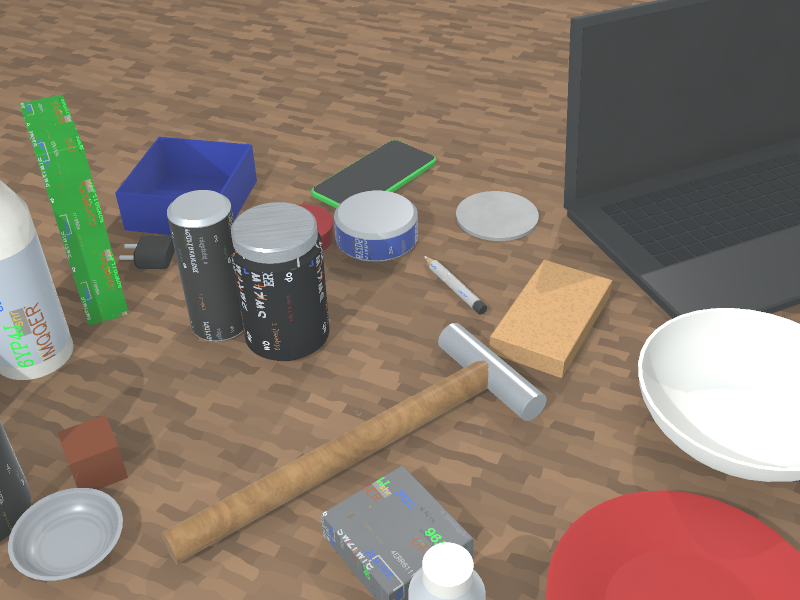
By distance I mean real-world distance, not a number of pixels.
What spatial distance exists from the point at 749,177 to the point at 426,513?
58.4cm

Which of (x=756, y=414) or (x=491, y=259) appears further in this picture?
(x=491, y=259)

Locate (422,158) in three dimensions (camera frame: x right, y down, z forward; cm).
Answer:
(2.6, -16.3, 105.2)

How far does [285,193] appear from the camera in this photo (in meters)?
1.01

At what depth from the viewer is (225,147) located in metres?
1.01

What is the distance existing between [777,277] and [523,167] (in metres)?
0.31

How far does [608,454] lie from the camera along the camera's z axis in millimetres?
720

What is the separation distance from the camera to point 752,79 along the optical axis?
979 mm

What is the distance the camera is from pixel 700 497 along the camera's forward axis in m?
0.66

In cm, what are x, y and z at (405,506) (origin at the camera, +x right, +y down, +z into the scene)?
(0.4, 14.7, 65.1)

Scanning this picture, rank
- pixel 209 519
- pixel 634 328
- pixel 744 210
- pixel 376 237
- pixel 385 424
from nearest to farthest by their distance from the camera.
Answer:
1. pixel 209 519
2. pixel 385 424
3. pixel 634 328
4. pixel 376 237
5. pixel 744 210

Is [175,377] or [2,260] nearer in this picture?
[2,260]

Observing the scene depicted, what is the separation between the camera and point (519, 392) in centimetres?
74.0

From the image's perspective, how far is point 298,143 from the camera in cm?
109.9

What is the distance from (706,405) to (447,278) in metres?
0.27

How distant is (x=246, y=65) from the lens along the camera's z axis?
1.26 metres

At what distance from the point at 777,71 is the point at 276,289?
2.008 feet

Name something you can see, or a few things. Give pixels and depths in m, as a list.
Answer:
- block (93,454): 0.680 m
- can (206,263): 0.767 m
